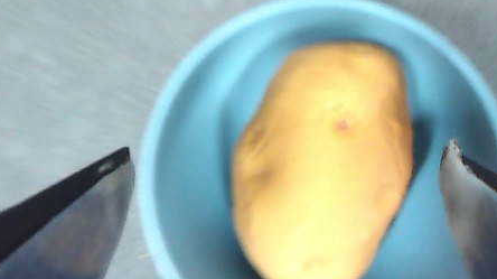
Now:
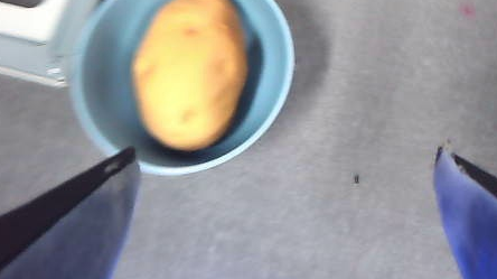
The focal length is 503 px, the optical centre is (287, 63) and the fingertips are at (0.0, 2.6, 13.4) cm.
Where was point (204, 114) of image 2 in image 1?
[342, 265]
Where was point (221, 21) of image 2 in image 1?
[391, 115]
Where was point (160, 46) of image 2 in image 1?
[289, 141]
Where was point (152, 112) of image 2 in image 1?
[258, 242]
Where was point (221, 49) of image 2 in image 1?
[386, 167]
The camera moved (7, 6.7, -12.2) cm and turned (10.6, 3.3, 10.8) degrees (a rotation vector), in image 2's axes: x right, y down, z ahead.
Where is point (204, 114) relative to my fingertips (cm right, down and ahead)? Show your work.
Same point in image 1: (342, 265)
Lens distortion: small
Corrected for the turn = (342, 265) rotated by (-10.6, -3.3, -10.8) degrees = (366, 368)
Shift in y = 368 - 114 = 254 px
Pixels from centre = 368 - 63 = 305 px
Depth = (focal length * move down - pixels from centre * move ahead) / shift = (503 * 6.7 - 305 * (-12.2)) / 254 = (3370.1 - (-3721)) / 254 = 7091.1 / 254 = 27.9 cm
Right of the camera = (x - centre x) * depth / focal length = (204 - 287) * 27.9 / 503 = -4.6 cm
Down from the camera = (y - centre y) * depth / focal length = (114 - 63) * 27.9 / 503 = 2.8 cm
From the fingertips = (right, down, depth) - fingertips = (-4.6, 2.8, 27.9) - (0.0, 2.6, 13.4) = (-4.6, 0.2, 14.5) cm
Between the fingers? no
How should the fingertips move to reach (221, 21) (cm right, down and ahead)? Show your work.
Same point in image 1: (391, 115)
Lens distortion: small
Corrected for the turn = (391, 115) rotated by (-10.6, -3.3, -10.8) degrees = (381, 192)
Shift in y = 192 - 21 = 171 px
Pixels from centre = 192 - 63 = 129 px
Depth = (focal length * move down - pixels from centre * move ahead) / shift = (503 * 6.7 - 129 * (-12.2)) / 171 = (3370.1 - (-1573.8)) / 171 = 4943.9 / 171 = 28.9 cm
Right of the camera = (x - centre x) * depth / focal length = (221 - 287) * 28.9 / 503 = -3.8 cm
Down from the camera = (y - centre y) * depth / focal length = (21 - 63) * 28.9 / 503 = -2.4 cm
From the fingertips = (right, down, depth) - fingertips = (-3.8, -2.4, 28.9) - (0.0, 2.6, 13.4) = (-3.8, -5.0, 15.5) cm
Between the fingers? no
